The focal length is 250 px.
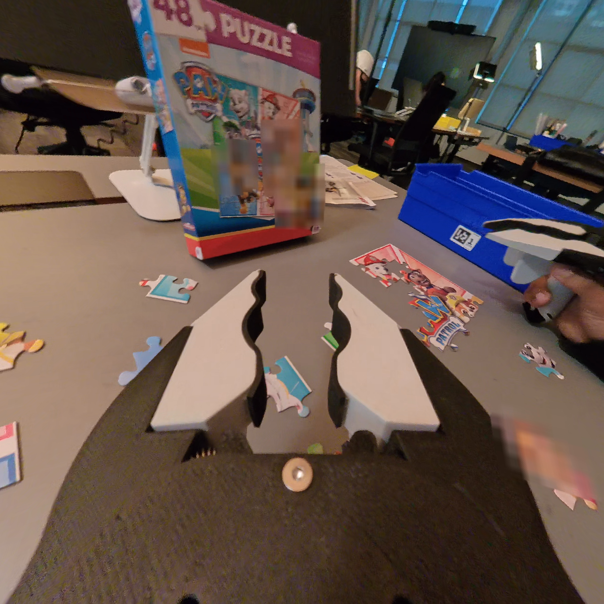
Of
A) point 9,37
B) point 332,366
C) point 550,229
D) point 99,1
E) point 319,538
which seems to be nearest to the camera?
point 319,538

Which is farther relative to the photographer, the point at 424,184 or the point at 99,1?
the point at 424,184

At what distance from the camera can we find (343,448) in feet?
0.58

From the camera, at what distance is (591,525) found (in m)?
0.18

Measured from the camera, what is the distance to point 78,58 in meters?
0.21

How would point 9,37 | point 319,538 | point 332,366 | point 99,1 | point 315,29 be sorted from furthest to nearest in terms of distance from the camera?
point 315,29 > point 99,1 > point 9,37 > point 332,366 > point 319,538

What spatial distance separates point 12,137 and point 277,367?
3.13m

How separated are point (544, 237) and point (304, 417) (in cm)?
30.9

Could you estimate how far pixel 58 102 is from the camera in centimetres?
134.3

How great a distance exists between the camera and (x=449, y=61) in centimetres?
469.2

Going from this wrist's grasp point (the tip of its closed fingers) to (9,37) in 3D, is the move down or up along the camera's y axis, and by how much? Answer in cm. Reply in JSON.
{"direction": "up", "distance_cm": 18.0}

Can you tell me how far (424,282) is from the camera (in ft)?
1.21

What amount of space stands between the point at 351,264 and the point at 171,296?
0.764 ft

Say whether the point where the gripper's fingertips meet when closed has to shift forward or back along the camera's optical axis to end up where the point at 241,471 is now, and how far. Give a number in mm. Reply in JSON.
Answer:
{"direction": "back", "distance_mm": 102}

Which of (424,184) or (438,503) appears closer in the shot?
(438,503)

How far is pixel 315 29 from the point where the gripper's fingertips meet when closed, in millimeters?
395

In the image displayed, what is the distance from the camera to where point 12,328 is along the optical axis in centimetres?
18.9

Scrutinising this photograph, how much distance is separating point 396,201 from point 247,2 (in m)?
0.45

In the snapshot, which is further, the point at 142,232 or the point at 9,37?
the point at 142,232

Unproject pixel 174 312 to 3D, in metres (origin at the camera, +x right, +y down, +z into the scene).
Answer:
(-0.117, 0.009, 0.233)

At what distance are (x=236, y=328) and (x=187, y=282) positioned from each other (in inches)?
7.71

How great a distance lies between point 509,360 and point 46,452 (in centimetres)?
40.6

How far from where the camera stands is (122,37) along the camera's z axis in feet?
0.73

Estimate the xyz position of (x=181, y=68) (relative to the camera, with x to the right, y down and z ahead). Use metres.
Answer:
(-0.100, -0.193, 0.210)

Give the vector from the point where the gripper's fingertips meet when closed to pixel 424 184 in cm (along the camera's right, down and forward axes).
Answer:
(22.4, -20.0, 31.1)

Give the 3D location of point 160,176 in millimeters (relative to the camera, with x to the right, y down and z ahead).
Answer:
(-227, -200, 406)

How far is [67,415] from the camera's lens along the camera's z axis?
15.8 centimetres
